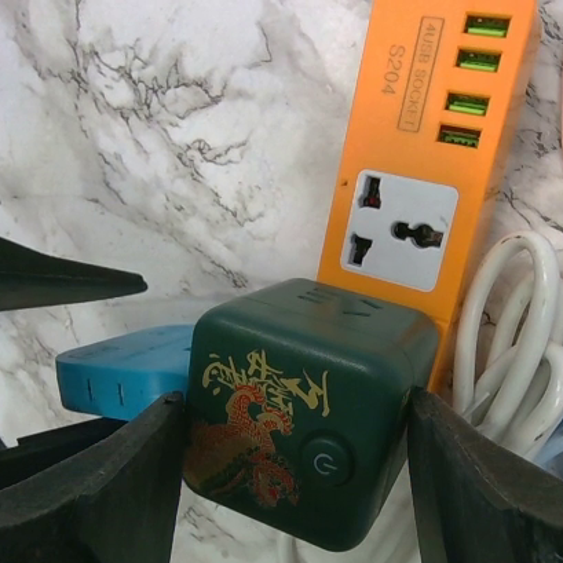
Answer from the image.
Which direction, left or right, is a sideways-moving arm going if it passes over the blue plug adapter at (114, 377) before the orange socket block at (449, 62)? -> Right.
Starting above the blue plug adapter at (114, 377), does the gripper need to move right in the image to reach the orange socket block at (449, 62)? -> Yes.
